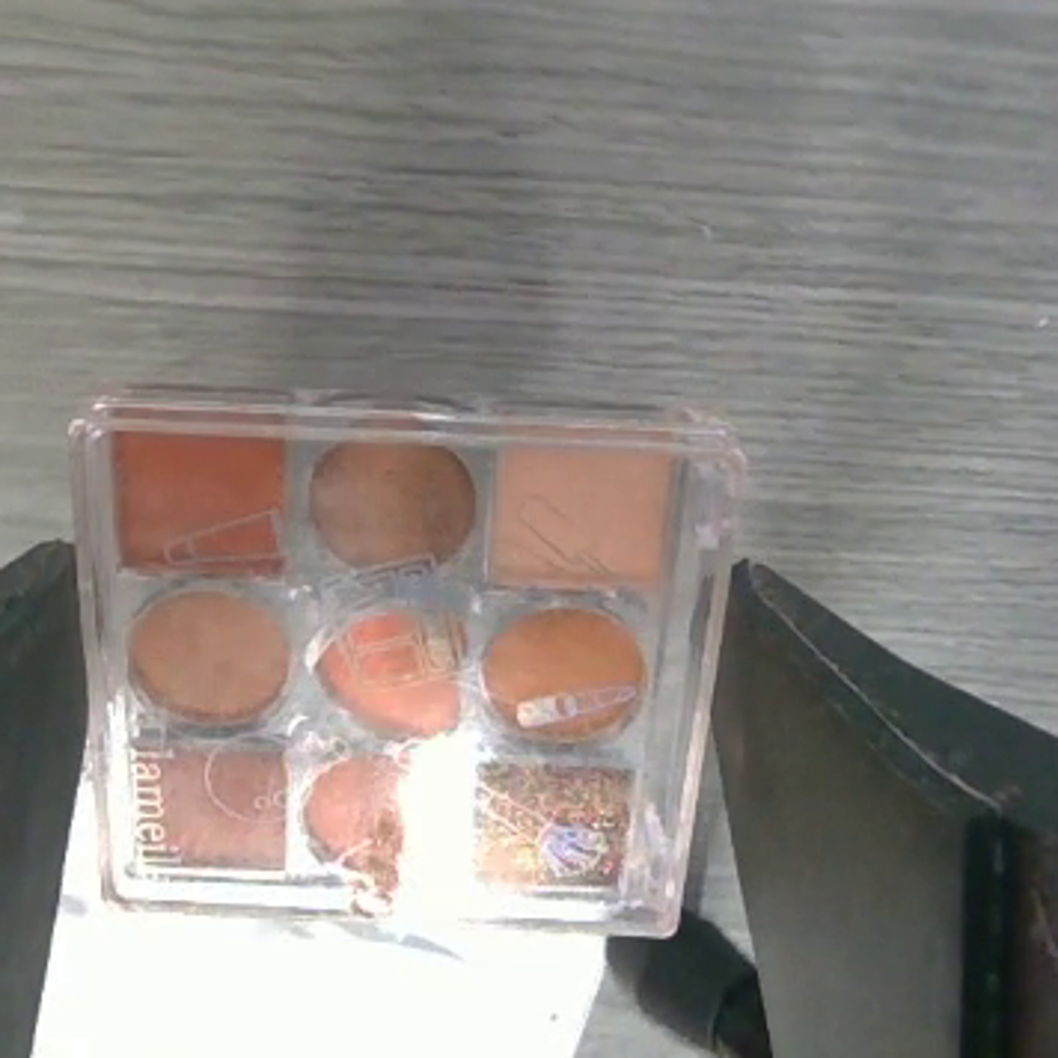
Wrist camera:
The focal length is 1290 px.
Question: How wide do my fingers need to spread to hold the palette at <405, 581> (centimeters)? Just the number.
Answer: 6.7

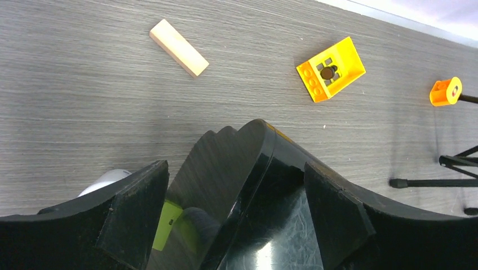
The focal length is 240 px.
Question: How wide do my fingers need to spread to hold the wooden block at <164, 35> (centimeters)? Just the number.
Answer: 2.6

